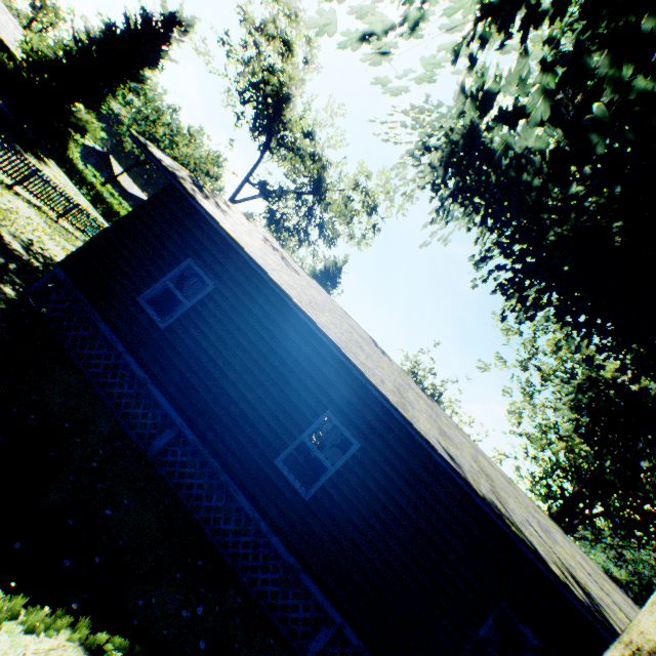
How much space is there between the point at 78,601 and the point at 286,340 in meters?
5.21

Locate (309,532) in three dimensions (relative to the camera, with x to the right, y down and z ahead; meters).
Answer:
(-0.39, 4.17, 6.70)

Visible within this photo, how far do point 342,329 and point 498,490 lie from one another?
527cm

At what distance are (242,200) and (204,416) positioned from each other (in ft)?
65.9

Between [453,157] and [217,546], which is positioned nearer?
[217,546]

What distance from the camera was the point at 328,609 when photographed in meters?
6.28

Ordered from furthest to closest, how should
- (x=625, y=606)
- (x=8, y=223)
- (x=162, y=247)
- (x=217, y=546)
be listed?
(x=8, y=223) > (x=625, y=606) > (x=162, y=247) > (x=217, y=546)

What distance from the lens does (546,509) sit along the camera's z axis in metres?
21.4

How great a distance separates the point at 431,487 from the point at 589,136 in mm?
7163

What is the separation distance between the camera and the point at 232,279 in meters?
8.03

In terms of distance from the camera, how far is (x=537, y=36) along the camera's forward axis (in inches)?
262

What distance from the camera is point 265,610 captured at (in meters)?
6.41

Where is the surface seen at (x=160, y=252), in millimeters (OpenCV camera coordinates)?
(-4175, -1877, 8172)

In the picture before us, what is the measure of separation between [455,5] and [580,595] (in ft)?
34.3

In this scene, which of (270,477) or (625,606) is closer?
(270,477)

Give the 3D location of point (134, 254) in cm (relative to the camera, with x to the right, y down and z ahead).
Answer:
(-480, -182, 815)

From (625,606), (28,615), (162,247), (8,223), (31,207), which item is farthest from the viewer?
(31,207)

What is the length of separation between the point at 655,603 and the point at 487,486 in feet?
19.1

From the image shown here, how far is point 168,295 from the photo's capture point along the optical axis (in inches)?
472

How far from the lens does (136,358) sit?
7512mm

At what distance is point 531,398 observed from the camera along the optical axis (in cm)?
2581

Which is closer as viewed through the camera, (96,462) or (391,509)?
(96,462)

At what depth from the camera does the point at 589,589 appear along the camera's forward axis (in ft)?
21.8
